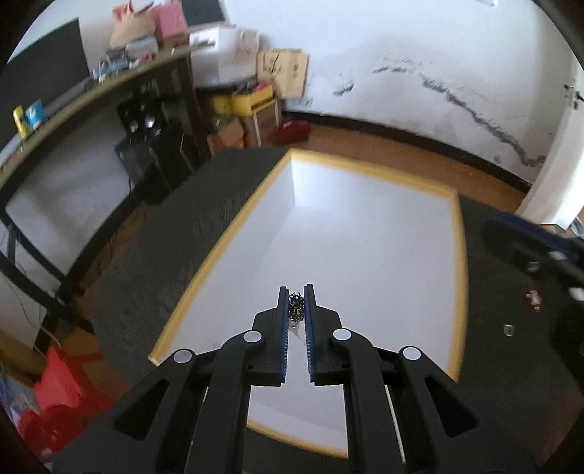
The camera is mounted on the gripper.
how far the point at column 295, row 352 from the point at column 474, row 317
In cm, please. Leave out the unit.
26.8
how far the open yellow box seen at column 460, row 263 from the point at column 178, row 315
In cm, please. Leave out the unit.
28.1
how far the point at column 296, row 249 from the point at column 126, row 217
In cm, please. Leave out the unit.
123.0
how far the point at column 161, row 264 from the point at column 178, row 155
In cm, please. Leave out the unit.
77.9
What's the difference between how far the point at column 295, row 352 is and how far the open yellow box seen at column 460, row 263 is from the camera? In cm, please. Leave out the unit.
5.1
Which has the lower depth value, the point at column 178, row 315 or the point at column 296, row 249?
point at column 178, row 315
